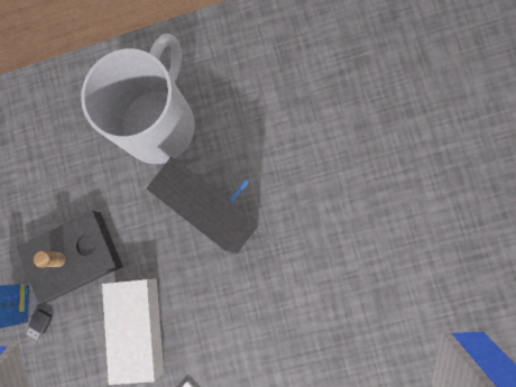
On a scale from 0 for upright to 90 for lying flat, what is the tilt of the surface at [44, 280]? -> 90 deg
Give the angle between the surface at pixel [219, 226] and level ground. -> 0 deg
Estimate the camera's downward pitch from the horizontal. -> 79 deg
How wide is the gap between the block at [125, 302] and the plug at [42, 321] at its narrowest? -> 7 cm
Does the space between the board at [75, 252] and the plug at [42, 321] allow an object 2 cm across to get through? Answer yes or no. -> No
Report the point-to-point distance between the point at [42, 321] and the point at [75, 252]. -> 9 cm
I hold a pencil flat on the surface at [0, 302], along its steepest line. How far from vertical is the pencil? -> 0 deg
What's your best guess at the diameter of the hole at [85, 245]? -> 2 cm
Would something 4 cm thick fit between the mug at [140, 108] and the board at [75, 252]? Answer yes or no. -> Yes
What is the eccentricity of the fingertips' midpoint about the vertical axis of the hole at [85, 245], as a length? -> 20 cm
